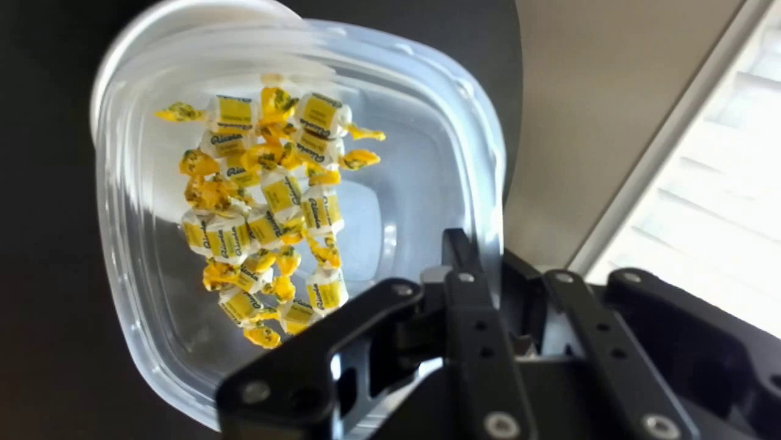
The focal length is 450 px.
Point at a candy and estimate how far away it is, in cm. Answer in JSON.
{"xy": [326, 289], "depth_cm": 20.5}
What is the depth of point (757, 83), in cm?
65.7
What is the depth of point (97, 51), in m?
0.286
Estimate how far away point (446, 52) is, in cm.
49.4
